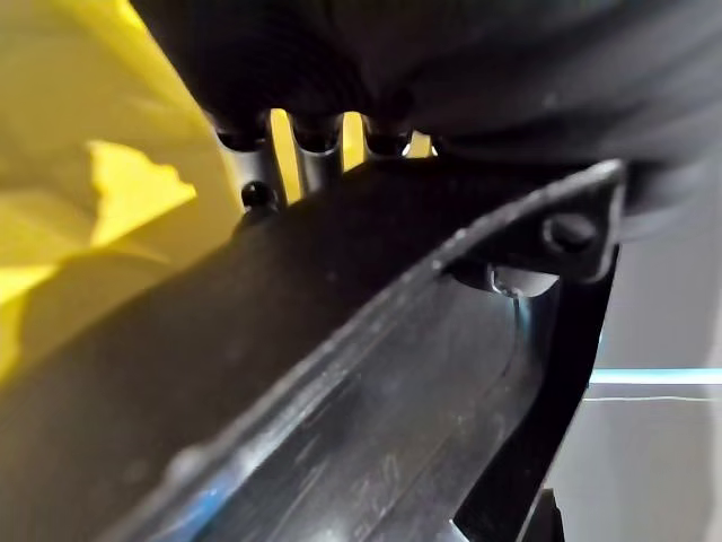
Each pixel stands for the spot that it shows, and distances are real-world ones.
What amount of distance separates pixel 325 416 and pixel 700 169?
9.6cm

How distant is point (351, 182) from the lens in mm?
94

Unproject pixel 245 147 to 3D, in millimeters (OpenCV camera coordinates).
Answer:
(-37, -43, 103)

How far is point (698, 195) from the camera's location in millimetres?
69

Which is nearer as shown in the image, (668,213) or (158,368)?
(158,368)

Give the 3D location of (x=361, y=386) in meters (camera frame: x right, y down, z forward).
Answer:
(-0.003, 0.029, 0.107)

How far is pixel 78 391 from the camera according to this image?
2.04 inches

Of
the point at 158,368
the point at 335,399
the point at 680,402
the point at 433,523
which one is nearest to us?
the point at 158,368

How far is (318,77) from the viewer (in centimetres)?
6.4

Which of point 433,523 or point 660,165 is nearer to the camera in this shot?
point 660,165

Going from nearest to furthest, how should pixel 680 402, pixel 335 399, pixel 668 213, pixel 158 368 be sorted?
pixel 158 368 < pixel 668 213 < pixel 335 399 < pixel 680 402

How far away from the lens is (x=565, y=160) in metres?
0.06

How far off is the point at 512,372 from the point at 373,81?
0.492ft

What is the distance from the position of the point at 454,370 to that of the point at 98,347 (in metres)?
0.13

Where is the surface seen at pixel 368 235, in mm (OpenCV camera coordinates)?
(0, -11, 69)

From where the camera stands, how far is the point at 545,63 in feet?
0.14

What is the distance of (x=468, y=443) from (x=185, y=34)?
0.16 metres

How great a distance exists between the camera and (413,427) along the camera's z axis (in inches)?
5.14

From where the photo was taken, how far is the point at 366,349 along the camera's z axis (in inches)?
3.45

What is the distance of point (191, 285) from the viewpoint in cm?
6.4

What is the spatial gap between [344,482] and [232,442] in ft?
0.26

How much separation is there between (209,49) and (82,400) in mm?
60

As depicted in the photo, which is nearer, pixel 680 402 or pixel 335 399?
pixel 335 399
